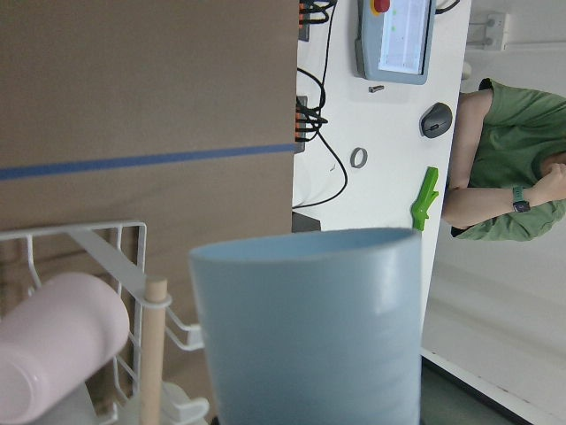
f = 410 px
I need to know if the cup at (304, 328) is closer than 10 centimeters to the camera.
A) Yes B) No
A) Yes
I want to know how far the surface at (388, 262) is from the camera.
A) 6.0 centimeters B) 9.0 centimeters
B) 9.0 centimeters
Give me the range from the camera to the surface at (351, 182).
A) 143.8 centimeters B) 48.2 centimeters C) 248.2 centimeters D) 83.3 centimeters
D) 83.3 centimeters
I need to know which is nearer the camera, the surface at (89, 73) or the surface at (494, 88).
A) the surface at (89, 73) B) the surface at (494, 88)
A) the surface at (89, 73)
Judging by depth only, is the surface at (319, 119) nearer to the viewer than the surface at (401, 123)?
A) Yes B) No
A) Yes
